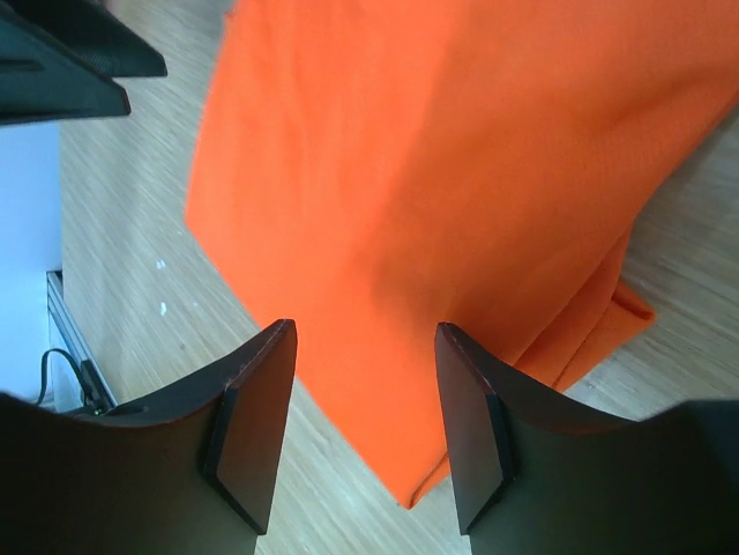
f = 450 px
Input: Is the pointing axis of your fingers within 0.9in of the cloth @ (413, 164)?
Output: nope
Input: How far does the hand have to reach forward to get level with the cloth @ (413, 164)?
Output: 4.8cm
